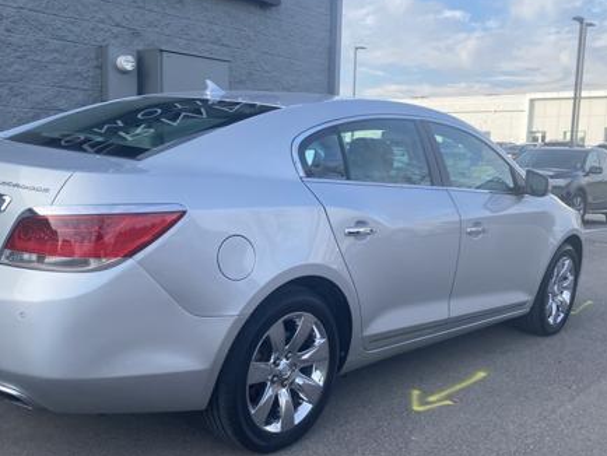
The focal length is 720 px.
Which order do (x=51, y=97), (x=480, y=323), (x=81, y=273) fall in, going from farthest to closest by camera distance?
(x=51, y=97), (x=480, y=323), (x=81, y=273)

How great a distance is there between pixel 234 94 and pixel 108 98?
468cm

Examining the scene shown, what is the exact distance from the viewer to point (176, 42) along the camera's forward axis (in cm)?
932

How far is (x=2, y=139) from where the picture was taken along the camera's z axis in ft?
11.5

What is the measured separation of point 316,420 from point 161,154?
5.11ft

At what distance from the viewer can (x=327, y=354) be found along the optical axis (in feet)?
11.4

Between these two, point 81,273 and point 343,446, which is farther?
point 343,446

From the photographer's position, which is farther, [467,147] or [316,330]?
[467,147]

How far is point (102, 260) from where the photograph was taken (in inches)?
102

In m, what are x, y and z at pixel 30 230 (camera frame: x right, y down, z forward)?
(-1.01, 0.01, 2.61)

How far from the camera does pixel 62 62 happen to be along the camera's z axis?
8.01 meters

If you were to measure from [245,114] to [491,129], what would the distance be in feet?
204

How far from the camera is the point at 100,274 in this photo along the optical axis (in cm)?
258

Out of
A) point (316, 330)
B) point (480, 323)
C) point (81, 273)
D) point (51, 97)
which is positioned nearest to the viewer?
point (81, 273)

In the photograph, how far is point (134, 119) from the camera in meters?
3.59

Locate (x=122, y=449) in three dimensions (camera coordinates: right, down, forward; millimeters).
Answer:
(-842, 1031, 3287)

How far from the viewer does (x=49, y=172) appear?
2688 mm

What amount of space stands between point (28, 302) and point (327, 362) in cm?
151

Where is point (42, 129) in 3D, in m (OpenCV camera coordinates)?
(-1.33, -0.50, 3.65)

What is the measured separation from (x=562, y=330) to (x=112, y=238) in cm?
431

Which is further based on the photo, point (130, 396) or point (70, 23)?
point (70, 23)

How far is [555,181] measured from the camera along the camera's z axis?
13.8m

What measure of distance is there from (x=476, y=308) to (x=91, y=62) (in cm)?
574
